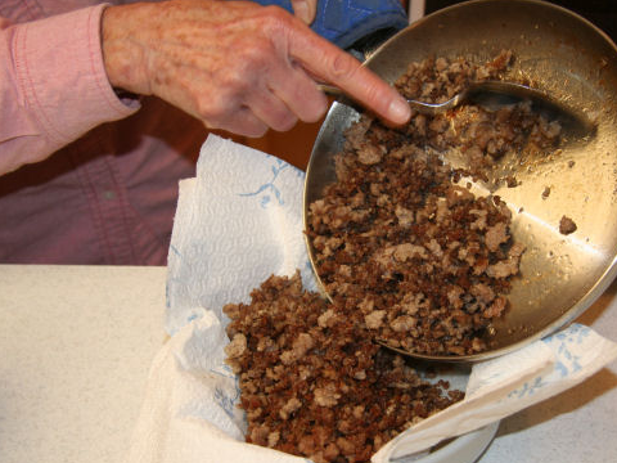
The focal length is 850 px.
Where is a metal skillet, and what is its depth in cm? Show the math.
Location: (543, 180)
Opposite edges: (481, 0), (591, 301)
Apparent span = sqrt((591 - 481)^2 + (301 - 0)^2) = 320 px
Physical span ≈ 21.0 cm
Depth = focal length * physical span / apparent span = 850 * 21.0 / 320 = 55.8 cm
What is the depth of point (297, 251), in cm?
64.7
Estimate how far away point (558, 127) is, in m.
0.567
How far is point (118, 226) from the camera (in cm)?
79.8
